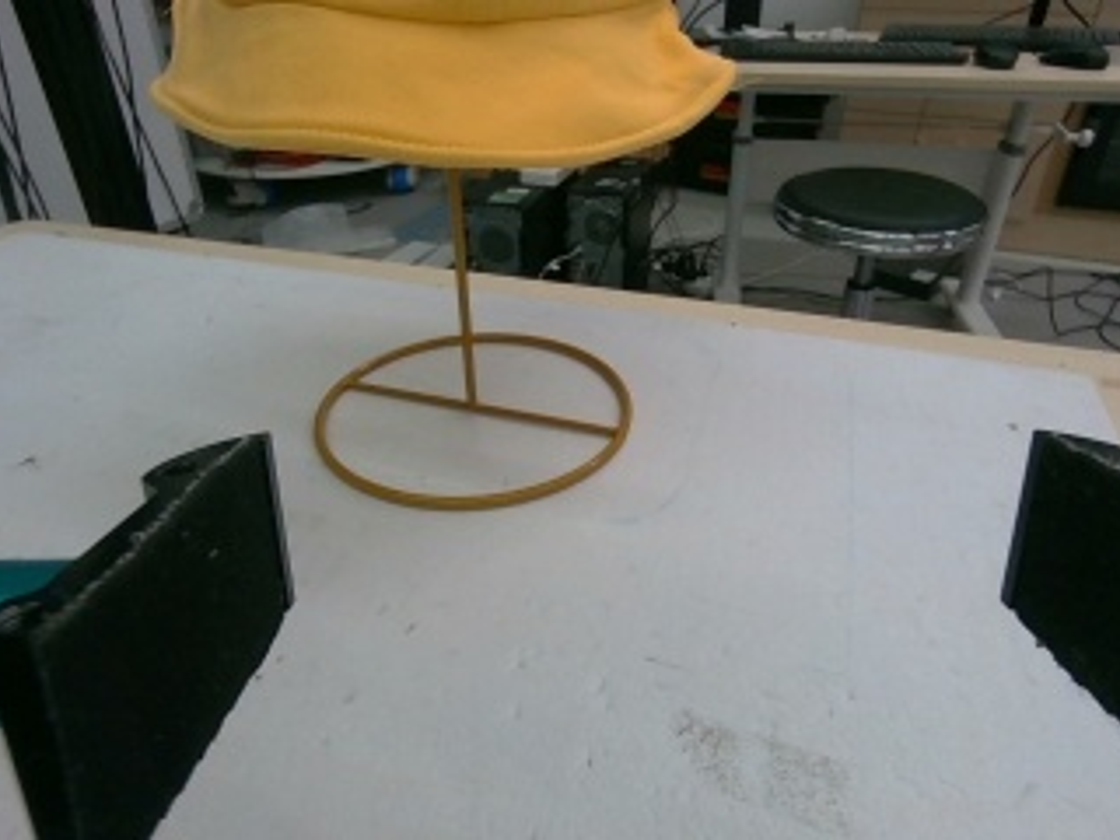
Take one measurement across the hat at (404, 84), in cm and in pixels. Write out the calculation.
True size ≈ 19.7 cm
Edge pixels: (155, 84), (729, 84)
Size in the image = 729 - 155 = 574 px
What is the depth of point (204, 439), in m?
0.371
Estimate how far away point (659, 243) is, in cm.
233.4
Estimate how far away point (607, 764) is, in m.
0.224
